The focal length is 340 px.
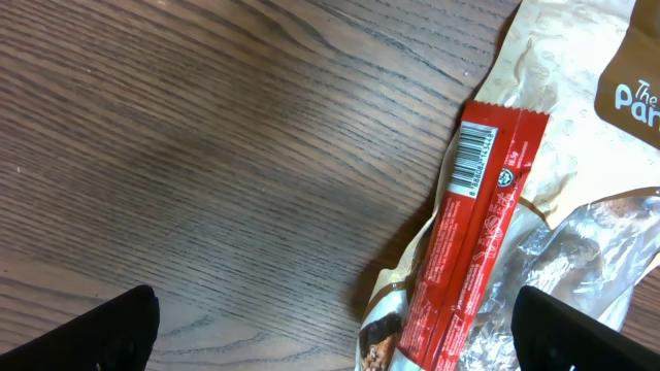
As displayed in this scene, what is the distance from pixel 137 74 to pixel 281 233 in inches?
3.83

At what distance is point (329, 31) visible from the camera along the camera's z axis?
147 millimetres

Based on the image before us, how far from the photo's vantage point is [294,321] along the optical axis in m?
0.183

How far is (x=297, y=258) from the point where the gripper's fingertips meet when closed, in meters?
0.080

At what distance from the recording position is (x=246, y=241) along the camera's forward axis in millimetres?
169

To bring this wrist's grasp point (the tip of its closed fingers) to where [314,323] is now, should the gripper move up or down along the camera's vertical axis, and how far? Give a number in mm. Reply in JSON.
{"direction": "down", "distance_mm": 41}

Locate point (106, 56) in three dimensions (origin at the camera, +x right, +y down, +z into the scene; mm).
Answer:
(-98, -57, 144)

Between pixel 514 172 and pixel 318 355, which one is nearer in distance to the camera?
pixel 514 172

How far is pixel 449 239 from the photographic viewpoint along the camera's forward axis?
0.505ft

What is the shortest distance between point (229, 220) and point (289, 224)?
30 millimetres

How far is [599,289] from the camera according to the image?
0.161m

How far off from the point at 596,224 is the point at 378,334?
0.114 metres

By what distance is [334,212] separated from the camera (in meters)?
0.168

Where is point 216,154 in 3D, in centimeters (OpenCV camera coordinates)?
(-5.4, -1.5, 15.7)

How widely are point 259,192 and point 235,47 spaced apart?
0.066 m

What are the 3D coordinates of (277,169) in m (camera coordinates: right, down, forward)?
(-0.026, -0.008, 0.161)

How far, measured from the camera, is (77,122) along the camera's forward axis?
150 mm

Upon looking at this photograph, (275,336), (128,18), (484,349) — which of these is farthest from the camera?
(275,336)

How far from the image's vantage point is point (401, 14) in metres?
0.147

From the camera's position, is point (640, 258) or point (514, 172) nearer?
point (514, 172)

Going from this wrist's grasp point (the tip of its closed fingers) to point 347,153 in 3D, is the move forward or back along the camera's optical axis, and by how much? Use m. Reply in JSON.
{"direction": "forward", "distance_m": 0.066}

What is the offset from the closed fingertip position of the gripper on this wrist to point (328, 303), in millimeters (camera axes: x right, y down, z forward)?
(-1, 30, 86)

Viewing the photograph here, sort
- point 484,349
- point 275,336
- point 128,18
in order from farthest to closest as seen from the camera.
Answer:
point 275,336
point 484,349
point 128,18

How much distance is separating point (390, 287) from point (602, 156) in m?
0.111

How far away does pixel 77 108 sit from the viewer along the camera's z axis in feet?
0.488
